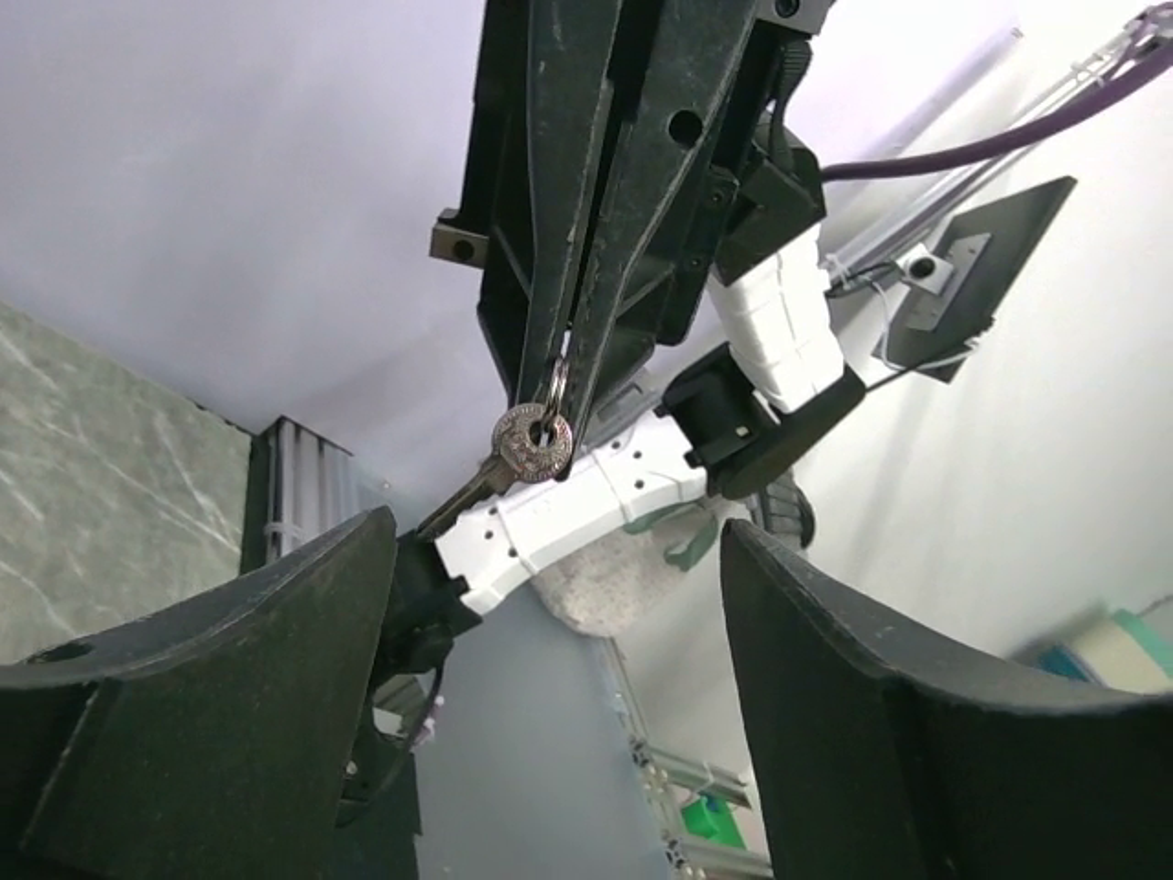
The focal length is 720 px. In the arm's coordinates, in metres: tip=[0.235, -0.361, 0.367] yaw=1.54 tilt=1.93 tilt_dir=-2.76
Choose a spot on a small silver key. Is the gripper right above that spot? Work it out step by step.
Small silver key: pixel (519, 459)
Going straight down, the gripper lands: below the image
Gap right in the image: about -0.017 m
Gap up in the image: about -0.006 m (as if seen from straight overhead; perspective puts the point's pixel above the landing spot)
Image right, in the arm's axes = (cos(yaw), sin(yaw)) = (cos(1.54), sin(1.54)) = (0.031, 1.000)
Image up, in the arm's axes = (-sin(yaw), cos(yaw)) = (-1.000, 0.031)
Move = gap right * image right + gap up * image up = -0.017 * (0.031, 1.000) + (-0.006) * (-1.000, 0.031) = (0.005, -0.017) m
Goal = tip + move = (0.235, -0.361) + (0.005, -0.017) = (0.240, -0.378) m
Distance to move = sqrt(0.005^2 + (-0.017)^2) = 0.018 m
Lined up (within 0.02 m)? 0.018 < 0.02, so yes
